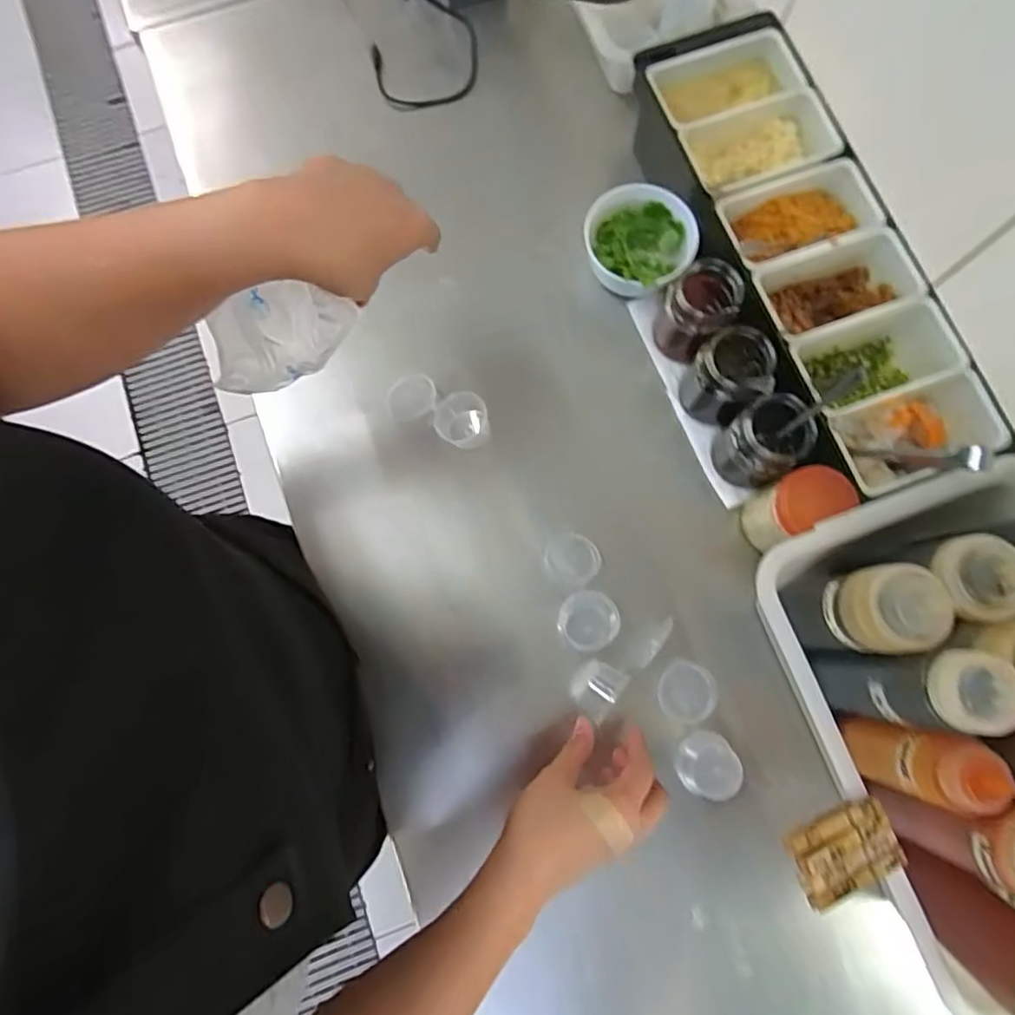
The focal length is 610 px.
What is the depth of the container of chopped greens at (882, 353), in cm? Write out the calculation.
Edges: (807, 377), (950, 326)
Real size ≈ 13.7 cm
Apparent size = √((950 - 807)² + (377 - 326)²) = 152 px
Depth = focal length · real size / apparent size = 610 · 13.7 / 152 = 55.0 cm
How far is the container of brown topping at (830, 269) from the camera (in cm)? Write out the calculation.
Edges: (765, 304), (909, 257)
Real size ≈ 13.8 cm
Apparent size = √((909 - 765)² + (304 - 257)²) = 151 px
Depth = focal length · real size / apparent size = 610 · 13.8 / 151 = 55.7 cm
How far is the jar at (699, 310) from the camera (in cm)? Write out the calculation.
Edges: (655, 346), (738, 271)
Real size ≈ 10.7 cm
Apparent size = √((738 - 655)² + (346 - 271)²) = 112 px
Depth = focal length · real size / apparent size = 610 · 10.7 / 112 = 58.3 cm
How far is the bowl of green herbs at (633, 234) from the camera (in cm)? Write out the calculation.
Edges: (583, 240), (700, 240)
Real size ≈ 11.5 cm
Apparent size = 700 - 583 = 117 px
Depth = focal length · real size / apparent size = 610 · 11.5 / 117 = 60.0 cm
